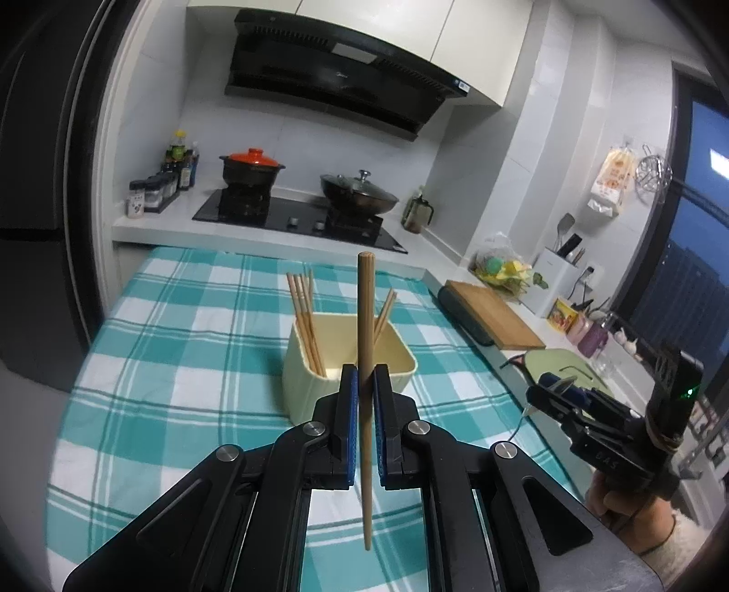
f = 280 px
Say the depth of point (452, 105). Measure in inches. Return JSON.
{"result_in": 45.3}
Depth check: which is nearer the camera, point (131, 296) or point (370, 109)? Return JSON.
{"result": "point (131, 296)"}
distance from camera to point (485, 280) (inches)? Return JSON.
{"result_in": 40.9}
